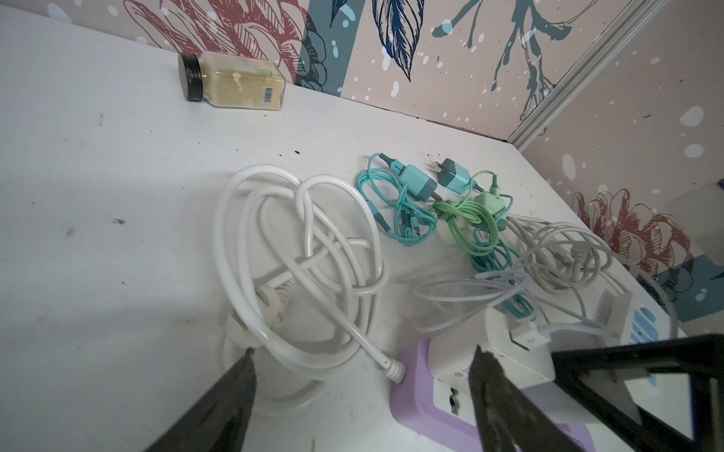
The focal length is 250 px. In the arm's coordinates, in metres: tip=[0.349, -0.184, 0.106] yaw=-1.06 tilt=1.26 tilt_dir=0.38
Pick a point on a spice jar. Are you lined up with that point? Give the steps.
Spice jar: at (232, 80)
Where the gripper would land if lowered straight down: (296, 414)
Gap right in the image ≈ -0.128 m
Gap up in the image ≈ 0.270 m
Image right, in the arm's axes = (cos(yaw), sin(yaw)) = (cos(-1.06), sin(-1.06)) = (0.489, -0.872)
Image up, in the arm's axes = (-sin(yaw), cos(yaw)) = (0.872, 0.489)
Move = gap right × image right + gap up × image up = -0.128 × (0.489, -0.872) + 0.270 × (0.872, 0.489) = (0.173, 0.244) m
Goal = tip + move = (0.349, -0.184) + (0.173, 0.244) = (0.522, 0.060) m
Length of the move = √(0.173² + 0.244²) = 0.299 m
Lined up (within 0.02 m)? 0.299 ≥ 0.02, so no
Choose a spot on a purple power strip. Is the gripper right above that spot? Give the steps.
Purple power strip: at (416, 413)
Where the gripper would land if lowered straight down: (296, 414)
Gap right in the image ≈ 0.066 m
Gap up in the image ≈ 0.000 m
Image right, in the arm's axes = (cos(yaw), sin(yaw)) = (cos(-1.06), sin(-1.06)) = (0.489, -0.872)
Image up, in the arm's axes = (-sin(yaw), cos(yaw)) = (0.872, 0.489)
Move = gap right × image right + gap up × image up = 0.066 × (0.489, -0.872) + 0.000 × (0.872, 0.489) = (0.032, -0.058) m
Goal = tip + move = (0.349, -0.184) + (0.032, -0.058) = (0.381, -0.242) m
Length of the move = √(0.032² + (-0.058)²) = 0.066 m
Lined up (within 0.02 m)? 0.066 ≥ 0.02, so no
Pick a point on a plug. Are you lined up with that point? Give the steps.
Plug: at (453, 174)
Where the gripper would land if lowered straight down: (296, 414)
Gap right in the image ≈ 0.186 m
Gap up in the image ≈ 0.289 m
Image right, in the arm's axes = (cos(yaw), sin(yaw)) = (cos(-1.06), sin(-1.06)) = (0.489, -0.872)
Image up, in the arm's axes = (-sin(yaw), cos(yaw)) = (0.872, 0.489)
Move = gap right × image right + gap up × image up = 0.186 × (0.489, -0.872) + 0.289 × (0.872, 0.489) = (0.343, -0.021) m
Goal = tip + move = (0.349, -0.184) + (0.343, -0.021) = (0.692, -0.205) m
Length of the move = √(0.343² + (-0.021)²) = 0.344 m
Lined up (within 0.02 m)? 0.344 ≥ 0.02, so no
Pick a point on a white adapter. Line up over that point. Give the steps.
White adapter: at (526, 364)
Where the gripper would land if lowered straight down: (296, 414)
Gap right in the image ≈ 0.103 m
Gap up in the image ≈ 0.014 m
Image right, in the arm's axes = (cos(yaw), sin(yaw)) = (cos(-1.06), sin(-1.06)) = (0.489, -0.872)
Image up, in the arm's axes = (-sin(yaw), cos(yaw)) = (0.872, 0.489)
Move = gap right × image right + gap up × image up = 0.103 × (0.489, -0.872) + 0.014 × (0.872, 0.489) = (0.063, -0.083) m
Goal = tip + move = (0.349, -0.184) + (0.063, -0.083) = (0.412, -0.267) m
Length of the move = √(0.063² + (-0.083)²) = 0.104 m
Lined up already (within 0.02 m)? 0.104 ≥ 0.02, so no
